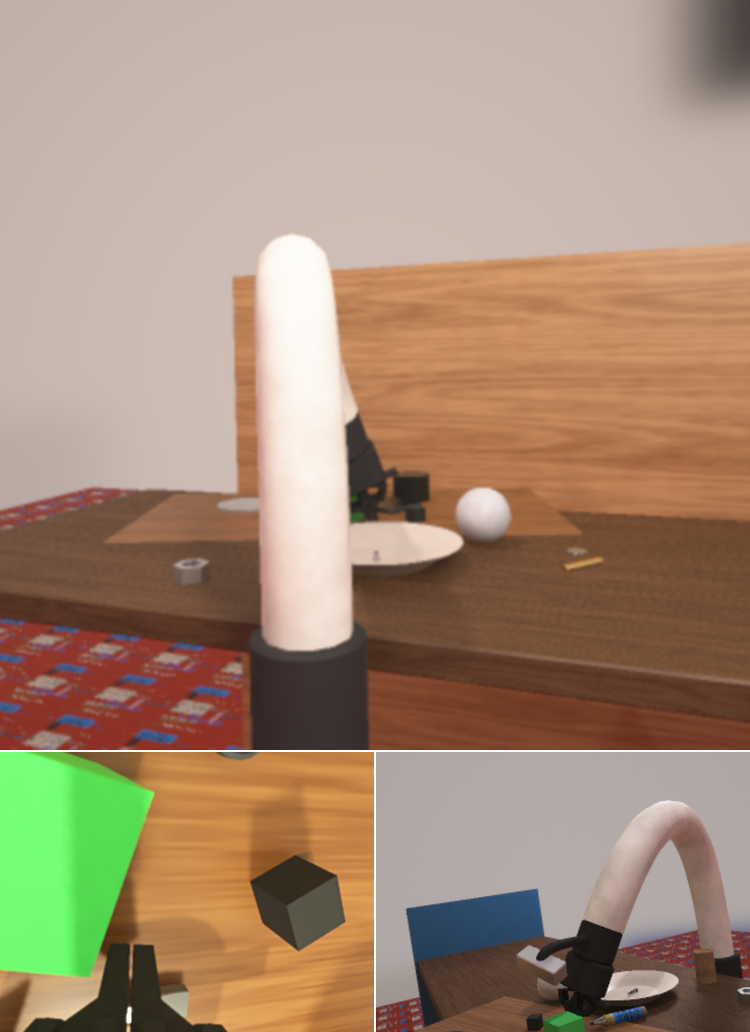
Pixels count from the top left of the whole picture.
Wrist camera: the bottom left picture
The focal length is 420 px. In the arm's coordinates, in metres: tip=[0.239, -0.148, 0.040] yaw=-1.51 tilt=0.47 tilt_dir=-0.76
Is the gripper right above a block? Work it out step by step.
Block: at (298, 900)
Going straight down, the gripper lands at: (123, 946)
Gap right in the picture ~ 0.052 m
Gap up in the picture ~ 0.020 m
Picture right, in the arm's axes = (cos(yaw), sin(yaw)) = (cos(-1.51), sin(-1.51)) = (0.061, -0.998)
Picture up, in the arm's axes = (-sin(yaw), cos(yaw)) = (0.998, 0.061)
Move = gap right * picture right + gap up * picture up = 0.052 * (0.061, -0.998) + 0.020 * (0.998, 0.061) = (0.023, -0.051) m
New position = tip + move = (0.239, -0.148) + (0.023, -0.051) = (0.262, -0.199) m
Distance to move = sqrt(0.023**2 + (-0.051)**2) = 0.056 m
Lined up (within 0.02 m)? 0.056 >= 0.02, so no
